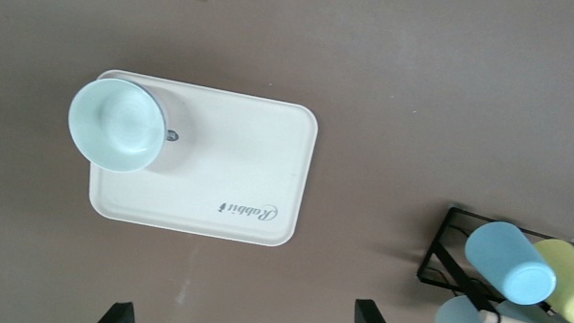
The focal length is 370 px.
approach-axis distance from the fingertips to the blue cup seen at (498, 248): 279 millimetres.
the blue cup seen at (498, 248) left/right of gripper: Right.
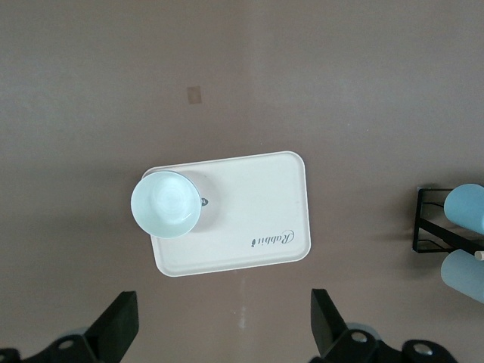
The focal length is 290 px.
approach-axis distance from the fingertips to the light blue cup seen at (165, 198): 380 millimetres.
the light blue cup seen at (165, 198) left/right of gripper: Left.
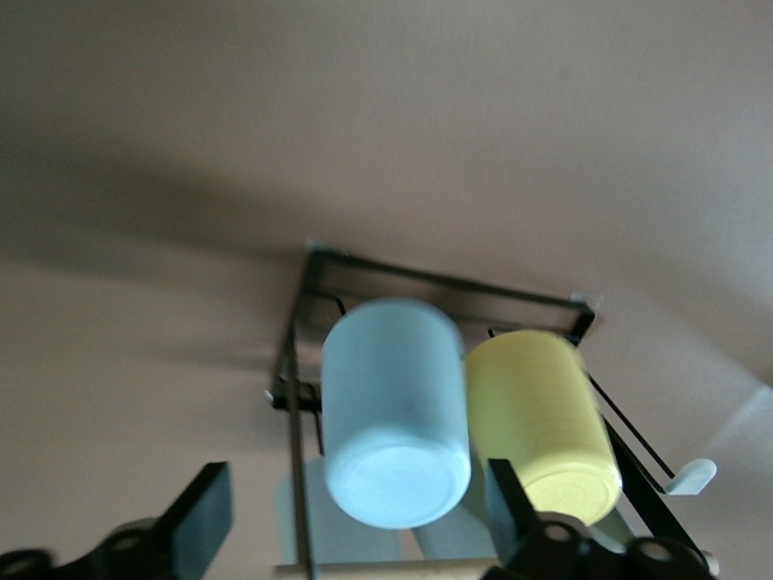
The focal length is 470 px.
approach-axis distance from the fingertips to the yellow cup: 48 millimetres.
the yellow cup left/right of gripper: Right.
